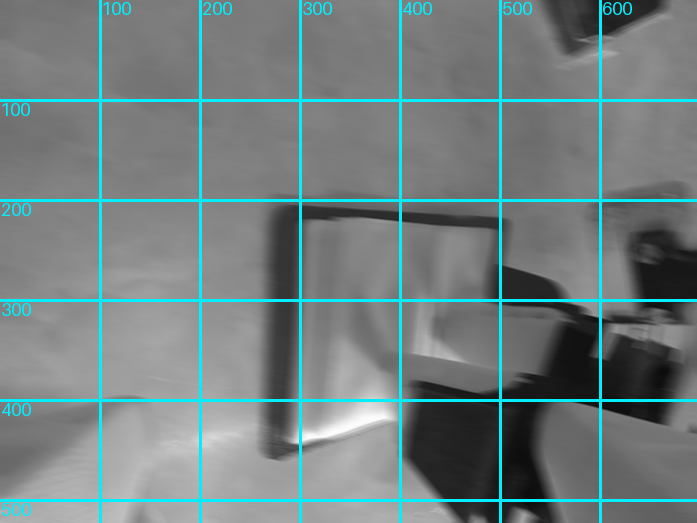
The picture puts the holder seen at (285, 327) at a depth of 172 mm.
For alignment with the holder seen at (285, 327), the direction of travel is left.
